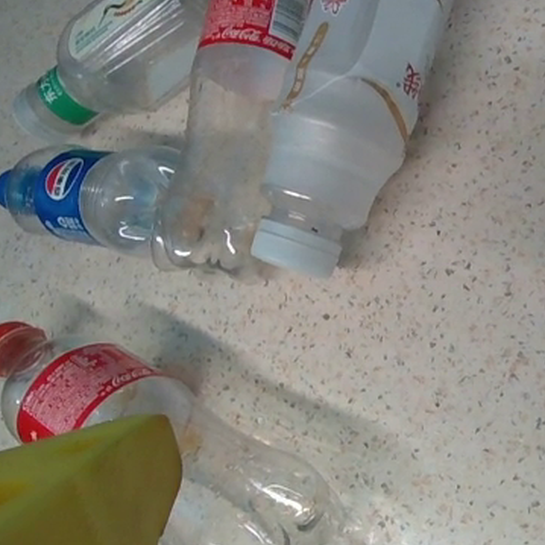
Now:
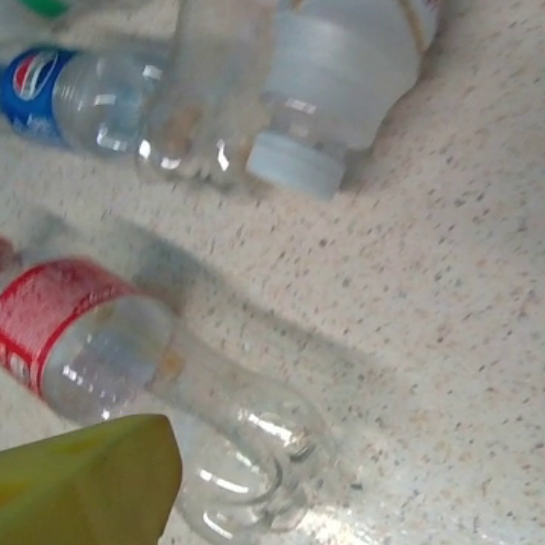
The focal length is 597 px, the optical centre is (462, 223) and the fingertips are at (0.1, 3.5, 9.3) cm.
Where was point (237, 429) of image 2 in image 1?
[250, 501]
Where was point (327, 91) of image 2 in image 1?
[319, 180]
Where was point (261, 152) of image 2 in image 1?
[263, 238]
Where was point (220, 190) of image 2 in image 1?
[230, 273]
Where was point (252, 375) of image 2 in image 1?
[264, 448]
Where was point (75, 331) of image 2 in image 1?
[100, 413]
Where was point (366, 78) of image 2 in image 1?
[355, 164]
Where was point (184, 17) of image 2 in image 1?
[193, 119]
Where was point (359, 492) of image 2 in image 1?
out of view
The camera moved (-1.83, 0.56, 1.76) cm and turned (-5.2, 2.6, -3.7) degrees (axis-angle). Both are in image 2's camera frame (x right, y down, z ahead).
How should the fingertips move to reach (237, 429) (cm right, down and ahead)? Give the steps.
Match in image 1: (250, 501)
Lens distortion: small
Without the rotation = (250, 501) rotated by (5.2, -2.6, 3.7) degrees = (212, 427)
Disparity in x = 212 - 237 = -25 px
Pixels from centre = 212 - 462 = -250 px
Depth = (focal length * move right - pixels from centre * move ahead) / disparity = (597 * (-1.83) - (-250) * 1.76) / (-25) = (-1092.51 - (-440)) / (-25) = -652.51 / (-25) = 26.1 cm
Right of the camera ~ -9.9 cm
Down from the camera ~ 9.1 cm
From the fingertips = (right, down, depth) - fingertips = (-9.9, 9.1, 26.1) - (0.1, 3.5, 9.3) = (-10.0, 5.6, 16.8) cm
Between the fingers? no
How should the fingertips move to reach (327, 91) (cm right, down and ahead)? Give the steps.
Match in image 1: (319, 180)
Lens distortion: small
Without the rotation = (319, 180) rotated by (5.2, -2.6, 3.7) degrees = (293, 114)
Disparity in x = 293 - 327 = -34 px
Pixels from centre = 293 - 462 = -169 px
Depth = (focal length * move right - pixels from centre * move ahead) / disparity = (597 * (-1.83) - (-169) * 1.76) / (-34) = (-1092.51 - (-297.44)) / (-34) = -795.07 / (-34) = 23.4 cm
Right of the camera = (x - centre x) * depth / focal length = (327 - 462) * 23.4 / 597 = -5.3 cm
Down from the camera = (y - centre y) * depth / focal length = (91 - 223) * 23.4 / 597 = -5.2 cm
From the fingertips = (right, down, depth) - fingertips = (-5.3, -5.2, 23.4) - (0.1, 3.5, 9.3) = (-5.4, -8.7, 14.1) cm
Between the fingers? no
